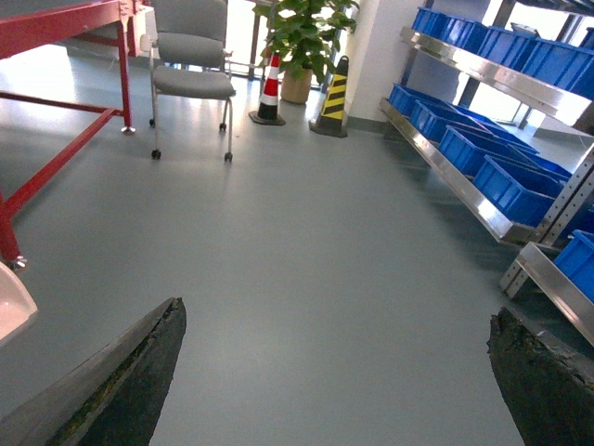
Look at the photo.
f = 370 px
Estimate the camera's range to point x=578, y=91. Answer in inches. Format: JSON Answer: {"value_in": 56.4}
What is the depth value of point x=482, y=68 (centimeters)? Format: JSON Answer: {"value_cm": 194.2}
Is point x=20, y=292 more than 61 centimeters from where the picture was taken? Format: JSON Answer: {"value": false}
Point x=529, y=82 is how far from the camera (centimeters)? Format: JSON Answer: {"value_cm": 160.3}
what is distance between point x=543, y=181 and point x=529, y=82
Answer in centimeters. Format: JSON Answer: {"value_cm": 57.0}
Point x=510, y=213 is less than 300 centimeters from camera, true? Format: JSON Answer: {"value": true}
